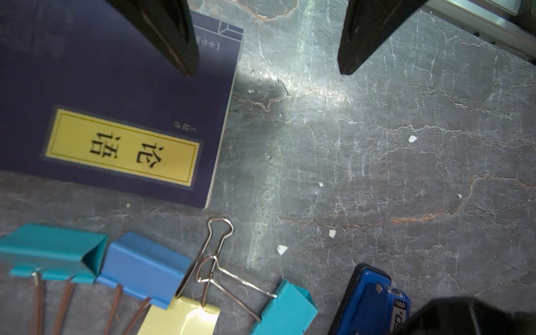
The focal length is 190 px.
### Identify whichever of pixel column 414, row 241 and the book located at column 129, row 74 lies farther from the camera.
Pixel column 414, row 241.

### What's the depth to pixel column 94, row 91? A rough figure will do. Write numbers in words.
Five inches.

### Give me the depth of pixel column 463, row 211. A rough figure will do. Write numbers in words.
Eight inches.

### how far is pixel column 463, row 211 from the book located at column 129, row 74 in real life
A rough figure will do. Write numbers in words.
Thirteen inches.

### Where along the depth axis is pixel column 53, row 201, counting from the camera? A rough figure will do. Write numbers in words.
Five inches.

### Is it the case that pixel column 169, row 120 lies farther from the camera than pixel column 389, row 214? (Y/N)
N.

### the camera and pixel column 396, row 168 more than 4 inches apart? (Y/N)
Y.

